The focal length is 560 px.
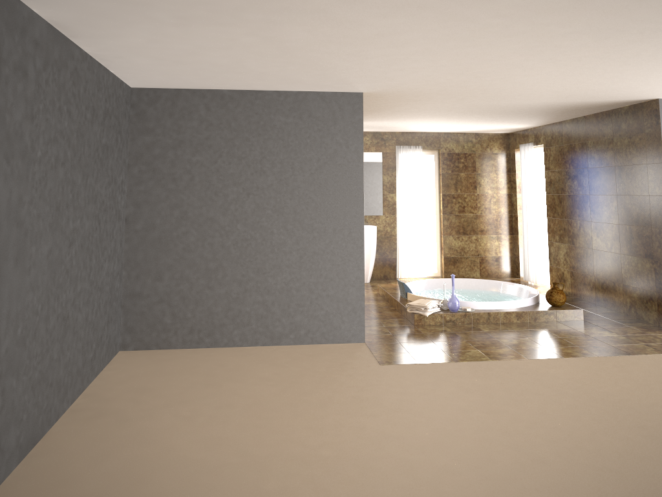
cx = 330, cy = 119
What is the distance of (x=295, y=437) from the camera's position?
339cm

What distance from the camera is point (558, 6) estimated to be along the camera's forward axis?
310 cm

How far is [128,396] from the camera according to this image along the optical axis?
4.08 m

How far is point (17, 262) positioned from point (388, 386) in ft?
9.13

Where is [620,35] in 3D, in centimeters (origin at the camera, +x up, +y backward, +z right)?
(55, -370, 191)

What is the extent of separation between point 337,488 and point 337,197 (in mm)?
3036

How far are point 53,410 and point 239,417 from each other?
1.18 metres

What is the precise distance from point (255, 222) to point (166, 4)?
9.69ft

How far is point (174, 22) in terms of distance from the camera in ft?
11.1

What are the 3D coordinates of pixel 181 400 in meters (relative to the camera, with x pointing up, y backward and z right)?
(-2.01, -4.00, -1.07)

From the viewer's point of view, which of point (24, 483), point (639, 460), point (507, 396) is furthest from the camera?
point (507, 396)

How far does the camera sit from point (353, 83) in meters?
5.35

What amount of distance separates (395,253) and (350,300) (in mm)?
4064

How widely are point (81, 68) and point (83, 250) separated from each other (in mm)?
1333

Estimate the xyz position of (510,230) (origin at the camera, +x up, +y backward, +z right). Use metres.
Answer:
(-1.92, -9.77, 3.14)

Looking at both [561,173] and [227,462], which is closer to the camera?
[227,462]

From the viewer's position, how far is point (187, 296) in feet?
17.6

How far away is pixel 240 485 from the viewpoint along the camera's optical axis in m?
2.84

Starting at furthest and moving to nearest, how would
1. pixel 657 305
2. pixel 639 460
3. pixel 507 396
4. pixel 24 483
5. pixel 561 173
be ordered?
pixel 561 173
pixel 657 305
pixel 507 396
pixel 639 460
pixel 24 483

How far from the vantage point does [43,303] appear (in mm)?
3381

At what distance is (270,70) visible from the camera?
4743 millimetres

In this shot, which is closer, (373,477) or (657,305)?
(373,477)

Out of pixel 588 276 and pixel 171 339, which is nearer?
pixel 171 339
